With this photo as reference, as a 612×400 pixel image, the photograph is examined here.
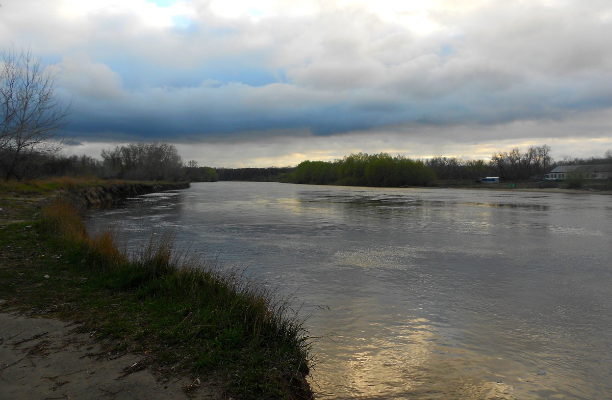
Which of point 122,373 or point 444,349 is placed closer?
point 122,373

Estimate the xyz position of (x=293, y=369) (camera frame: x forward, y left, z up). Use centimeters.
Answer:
(366, 12, -160)

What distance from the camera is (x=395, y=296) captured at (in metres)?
7.40

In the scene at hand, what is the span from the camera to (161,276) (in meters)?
5.87

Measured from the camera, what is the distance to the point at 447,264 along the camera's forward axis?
33.1ft

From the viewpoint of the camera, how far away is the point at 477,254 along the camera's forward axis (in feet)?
37.8

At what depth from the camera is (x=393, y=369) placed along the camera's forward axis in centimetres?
468

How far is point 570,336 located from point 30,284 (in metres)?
7.93

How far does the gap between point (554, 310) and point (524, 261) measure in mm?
4081

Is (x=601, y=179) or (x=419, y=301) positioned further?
(x=601, y=179)

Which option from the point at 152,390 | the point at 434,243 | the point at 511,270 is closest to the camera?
the point at 152,390

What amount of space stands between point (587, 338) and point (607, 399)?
172cm

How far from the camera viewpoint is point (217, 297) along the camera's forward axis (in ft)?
16.9

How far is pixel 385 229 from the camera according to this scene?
55.0 ft

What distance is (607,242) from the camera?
542 inches

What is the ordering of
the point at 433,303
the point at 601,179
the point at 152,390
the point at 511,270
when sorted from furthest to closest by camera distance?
the point at 601,179 → the point at 511,270 → the point at 433,303 → the point at 152,390

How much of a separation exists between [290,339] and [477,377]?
224 centimetres

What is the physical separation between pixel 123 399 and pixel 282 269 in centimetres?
620

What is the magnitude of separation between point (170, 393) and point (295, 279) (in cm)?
526

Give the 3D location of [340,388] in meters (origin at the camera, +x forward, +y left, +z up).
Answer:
(4.20, -0.37, -2.03)

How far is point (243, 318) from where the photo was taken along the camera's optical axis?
14.9ft

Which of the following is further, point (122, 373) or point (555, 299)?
point (555, 299)

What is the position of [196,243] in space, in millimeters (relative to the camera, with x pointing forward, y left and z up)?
(12273, 3464, -1366)
